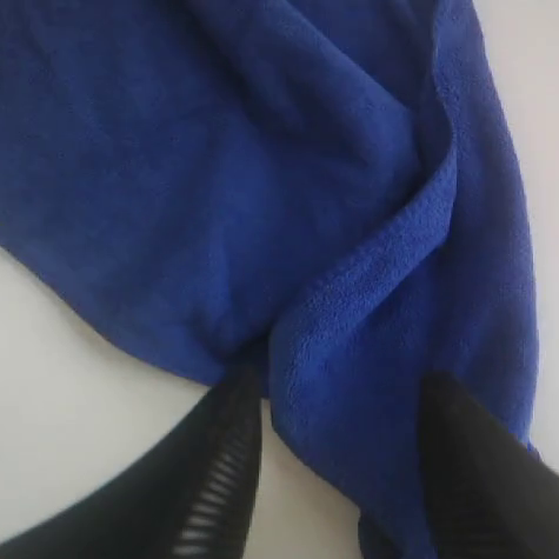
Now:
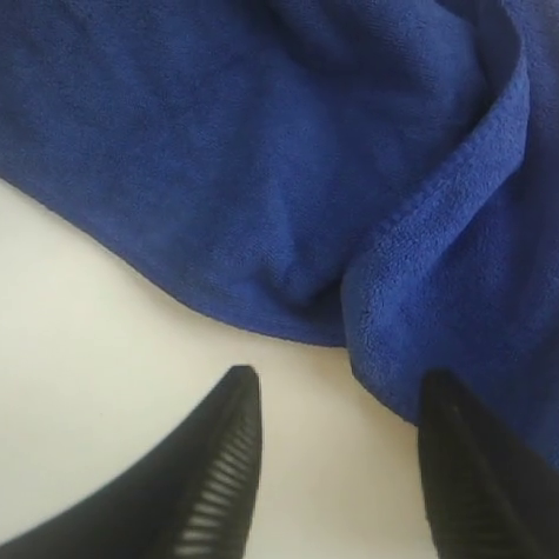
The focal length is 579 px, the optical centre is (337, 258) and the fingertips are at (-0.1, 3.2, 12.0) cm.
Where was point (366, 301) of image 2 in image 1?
[293, 354]
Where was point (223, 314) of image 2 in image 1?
[150, 356]
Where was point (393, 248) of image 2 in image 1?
[324, 305]
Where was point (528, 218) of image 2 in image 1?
[447, 289]
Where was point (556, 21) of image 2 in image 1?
[484, 119]
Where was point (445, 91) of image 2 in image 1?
[384, 167]
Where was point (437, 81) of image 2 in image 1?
[378, 158]
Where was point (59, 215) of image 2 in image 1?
out of view
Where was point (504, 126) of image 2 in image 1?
[433, 205]
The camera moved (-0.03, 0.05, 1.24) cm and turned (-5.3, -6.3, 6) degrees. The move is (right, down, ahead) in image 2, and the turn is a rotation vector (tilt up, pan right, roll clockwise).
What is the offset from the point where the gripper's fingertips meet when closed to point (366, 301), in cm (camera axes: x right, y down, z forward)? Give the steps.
In image 1: (293, 354)
Lens distortion: small
With the camera's turn undone = (293, 354) rotated by (5.3, 6.3, -6) degrees = (364, 300)
Parallax in x = 364 - 366 = -2 px, too small to triangulate
Depth by eye: about 20.9 cm
Right of the camera = (x - centre x) * depth / focal length = (366 - 337) * 20.9 / 579 = 1.0 cm
Down from the camera = (y - centre y) * depth / focal length = (301 - 258) * 20.9 / 579 = 1.6 cm
Offset = (right, down, depth) - fingertips = (1.0, 1.6, 20.9) - (-0.1, 3.2, 12.0) = (1.1, -1.6, 8.9) cm
Would closing now pinch that exact spot? no
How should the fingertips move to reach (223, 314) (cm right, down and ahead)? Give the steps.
In image 1: (150, 356)
Lens distortion: small
With the camera's turn undone = (150, 356) rotated by (5.3, 6.3, -6) degrees = (228, 315)
Parallax in x = 228 - 223 = 5 px, too small to triangulate
Depth by eye: about 23.5 cm
Right of the camera = (x - centre x) * depth / focal length = (223 - 337) * 23.5 / 579 = -4.6 cm
Down from the camera = (y - centre y) * depth / focal length = (314 - 258) * 23.5 / 579 = 2.3 cm
Offset = (right, down, depth) - fingertips = (-4.6, 2.3, 23.5) - (-0.1, 3.2, 12.0) = (-4.5, -0.9, 11.5) cm
Would closing now pinch that exact spot? no
